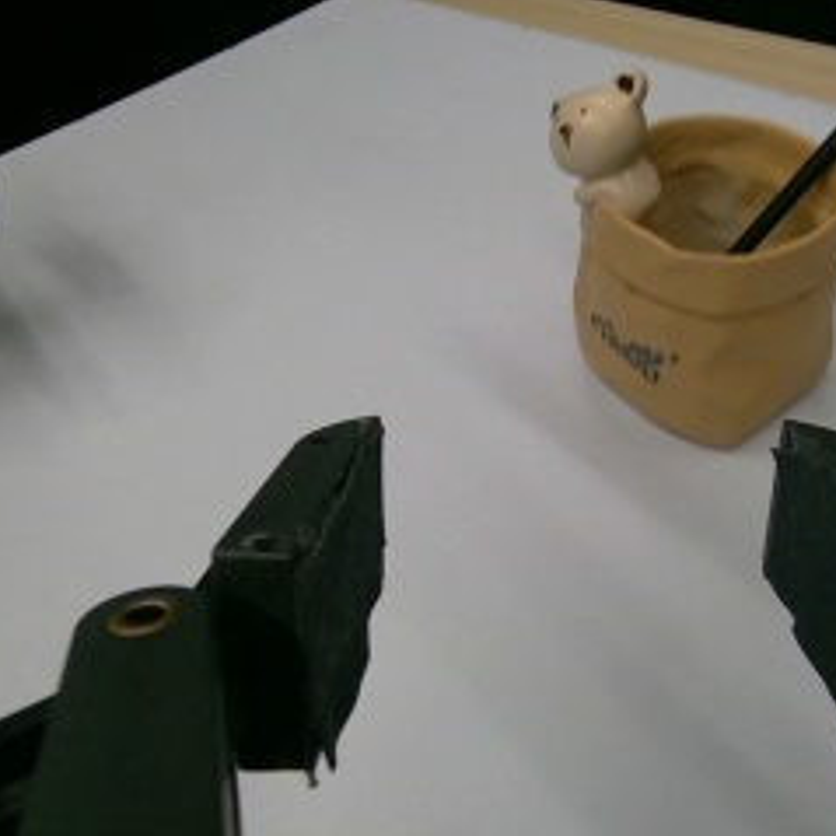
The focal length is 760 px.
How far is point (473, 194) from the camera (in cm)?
37.5
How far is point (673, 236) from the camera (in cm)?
26.8
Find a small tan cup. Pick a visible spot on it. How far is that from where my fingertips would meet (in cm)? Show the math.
Where the fingertips would meet: pixel (562, 460), depth ≈ 11.2 cm
Small tan cup: pixel (701, 320), depth ≈ 20.8 cm
Forward = object depth − fingertip depth = 20.8 − 11.2 = 9.6 cm
Right of the fingertips ≈ 4.6 cm
Down from the fingertips ≈ -3.3 cm
Straight-line distance = √(forward² + right² + down²) = √(9.6² + 4.6² + (-3.3)²) = 11.1 cm
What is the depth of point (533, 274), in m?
0.322
